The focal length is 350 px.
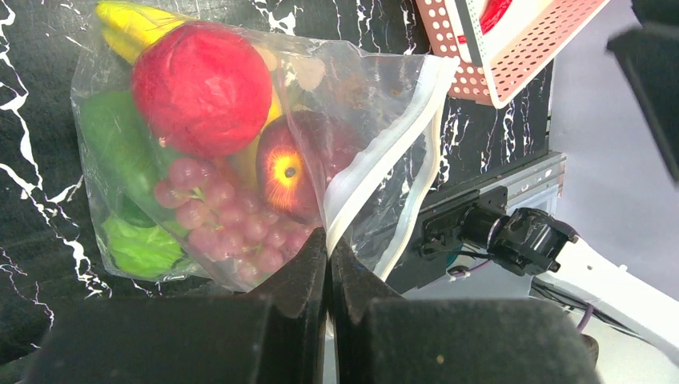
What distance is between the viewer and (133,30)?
0.225 m

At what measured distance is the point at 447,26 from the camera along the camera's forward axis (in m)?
0.393

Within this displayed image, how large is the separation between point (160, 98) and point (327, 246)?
131mm

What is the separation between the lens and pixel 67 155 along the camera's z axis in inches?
10.76

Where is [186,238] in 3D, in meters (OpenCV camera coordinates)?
(-0.091, 0.026, 0.213)

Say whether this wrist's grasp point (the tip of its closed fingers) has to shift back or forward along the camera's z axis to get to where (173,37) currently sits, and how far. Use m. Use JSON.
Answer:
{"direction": "forward", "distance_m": 0.032}

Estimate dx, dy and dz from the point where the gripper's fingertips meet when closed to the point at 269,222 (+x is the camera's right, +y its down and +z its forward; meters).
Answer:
(-0.038, -0.001, 0.070)

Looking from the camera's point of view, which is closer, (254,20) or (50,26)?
(50,26)

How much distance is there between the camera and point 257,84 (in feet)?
0.634

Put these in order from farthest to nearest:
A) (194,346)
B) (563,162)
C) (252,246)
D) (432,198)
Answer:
1. (563,162)
2. (432,198)
3. (252,246)
4. (194,346)

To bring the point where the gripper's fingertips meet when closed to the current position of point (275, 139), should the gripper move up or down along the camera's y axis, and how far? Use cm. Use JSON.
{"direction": "up", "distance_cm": 5.1}

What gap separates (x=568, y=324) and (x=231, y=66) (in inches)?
7.52

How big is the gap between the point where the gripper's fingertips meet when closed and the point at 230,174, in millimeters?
90

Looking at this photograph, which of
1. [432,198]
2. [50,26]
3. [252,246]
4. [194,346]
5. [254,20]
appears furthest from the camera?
[432,198]

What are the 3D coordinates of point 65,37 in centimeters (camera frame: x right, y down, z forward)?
(-19.9, -11.8, 25.4)

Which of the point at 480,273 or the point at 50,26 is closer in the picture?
the point at 50,26

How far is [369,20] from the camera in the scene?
38.4 cm

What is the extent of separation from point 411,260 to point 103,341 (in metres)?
0.527

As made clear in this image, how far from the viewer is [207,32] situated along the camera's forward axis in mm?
185

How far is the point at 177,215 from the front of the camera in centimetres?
21.1

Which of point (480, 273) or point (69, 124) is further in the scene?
point (480, 273)

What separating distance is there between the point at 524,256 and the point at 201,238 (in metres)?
0.412

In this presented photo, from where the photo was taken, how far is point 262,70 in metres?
0.194

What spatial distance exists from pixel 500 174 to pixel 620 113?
22.7 centimetres

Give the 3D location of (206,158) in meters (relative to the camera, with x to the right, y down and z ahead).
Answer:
(-0.074, -0.021, 0.201)

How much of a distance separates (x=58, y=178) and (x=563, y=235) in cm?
54.6

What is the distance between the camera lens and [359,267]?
0.099 meters
